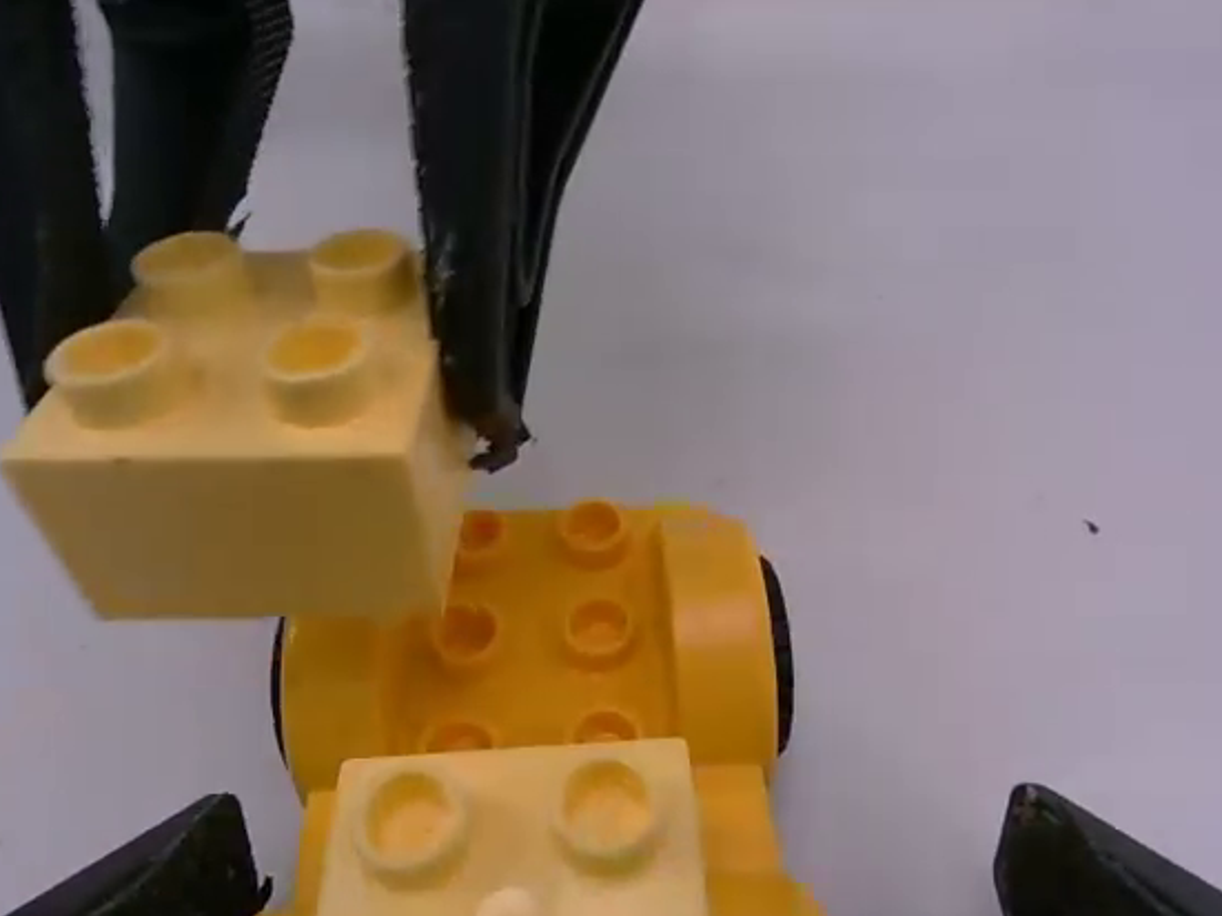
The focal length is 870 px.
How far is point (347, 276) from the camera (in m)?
0.076
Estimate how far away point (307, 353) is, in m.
0.070
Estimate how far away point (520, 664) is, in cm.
10.5
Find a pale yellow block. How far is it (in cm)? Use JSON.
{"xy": [242, 449], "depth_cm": 6.5}
